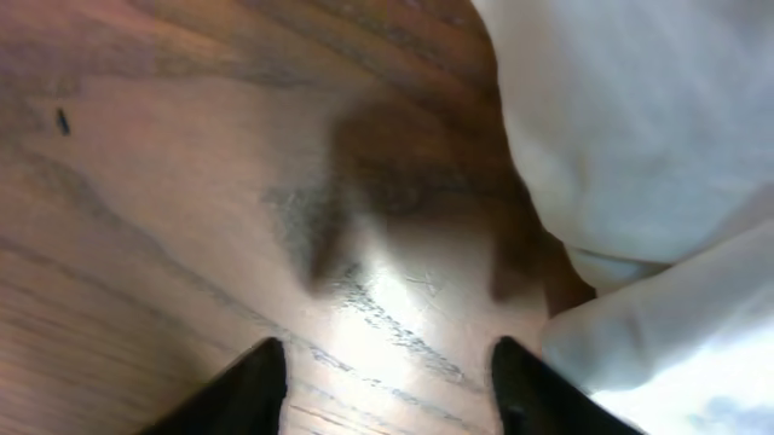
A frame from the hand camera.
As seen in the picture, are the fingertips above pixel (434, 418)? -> Yes.
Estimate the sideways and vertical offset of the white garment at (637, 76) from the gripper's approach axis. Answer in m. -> Move the gripper 0.056 meters right and 0.063 meters up.
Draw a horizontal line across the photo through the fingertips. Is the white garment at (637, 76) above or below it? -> The white garment at (637, 76) appears above the fingertips in the photo.
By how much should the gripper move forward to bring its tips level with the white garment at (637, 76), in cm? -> That'd be 2.1 centimeters.
